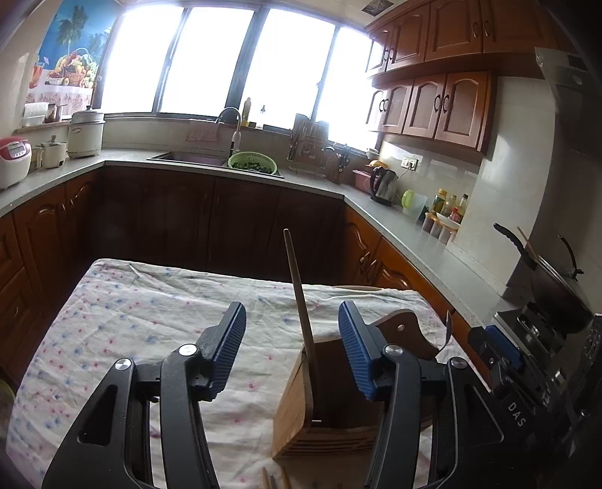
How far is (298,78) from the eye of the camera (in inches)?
60.79

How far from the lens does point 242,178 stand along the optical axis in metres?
1.147

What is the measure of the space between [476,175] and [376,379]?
1344mm

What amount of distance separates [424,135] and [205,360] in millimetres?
1332

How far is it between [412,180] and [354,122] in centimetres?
75.5

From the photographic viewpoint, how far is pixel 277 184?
118.7 cm

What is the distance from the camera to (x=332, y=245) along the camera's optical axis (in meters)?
1.333

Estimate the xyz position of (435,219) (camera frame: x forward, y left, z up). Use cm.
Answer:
(97.0, -71.1, 13.2)

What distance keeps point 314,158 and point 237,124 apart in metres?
0.606

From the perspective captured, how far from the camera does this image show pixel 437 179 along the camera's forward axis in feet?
3.944

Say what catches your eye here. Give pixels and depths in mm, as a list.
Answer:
- cloth-covered table [124, 312]: 286 mm
- wooden holder [297, 410]: 137 mm

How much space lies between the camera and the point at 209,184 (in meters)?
1.134

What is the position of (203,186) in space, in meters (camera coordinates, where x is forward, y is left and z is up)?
(1.134, 0.453, 0.316)

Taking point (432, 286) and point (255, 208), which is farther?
point (255, 208)

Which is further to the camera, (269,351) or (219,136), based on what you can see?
(219,136)

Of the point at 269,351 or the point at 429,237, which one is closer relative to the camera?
the point at 269,351

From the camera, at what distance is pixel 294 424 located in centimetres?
13.3

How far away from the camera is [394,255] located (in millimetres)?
800
